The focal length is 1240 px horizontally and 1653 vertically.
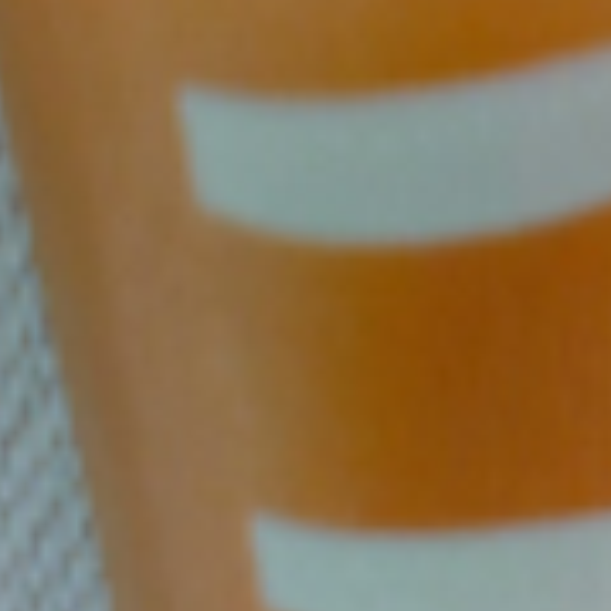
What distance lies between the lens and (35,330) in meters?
0.075

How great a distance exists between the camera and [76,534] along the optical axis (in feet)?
0.267

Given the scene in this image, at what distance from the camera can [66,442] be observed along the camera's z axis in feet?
0.258

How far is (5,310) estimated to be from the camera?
74mm

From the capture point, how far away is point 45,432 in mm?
78
